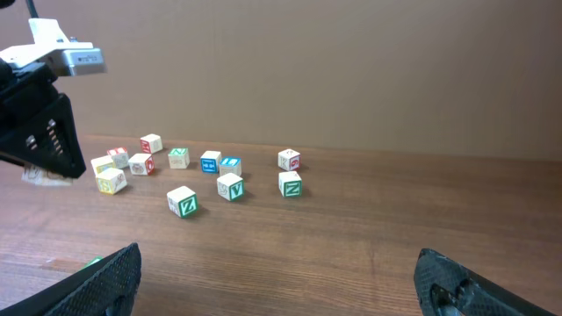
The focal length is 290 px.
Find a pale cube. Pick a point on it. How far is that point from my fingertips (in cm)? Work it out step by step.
Where the fingertips would meet: pixel (277, 262), depth ≈ 9.5 cm
Pale cube: pixel (182, 197), depth ≈ 40.5 cm
Ahead = object depth − fingertip depth = 40.5 − 9.5 = 31.0 cm
Right of the fingertips ≈ -13.6 cm
Down from the fingertips ≈ 2.1 cm
Total distance = √(ahead² + right² + down²) = √(31.0² + (-13.6)² + 2.1²) = 33.9 cm
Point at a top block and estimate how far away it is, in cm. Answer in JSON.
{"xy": [287, 157], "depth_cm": 52.5}
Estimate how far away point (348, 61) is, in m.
0.550
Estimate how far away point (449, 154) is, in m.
0.606
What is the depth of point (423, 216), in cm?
41.8
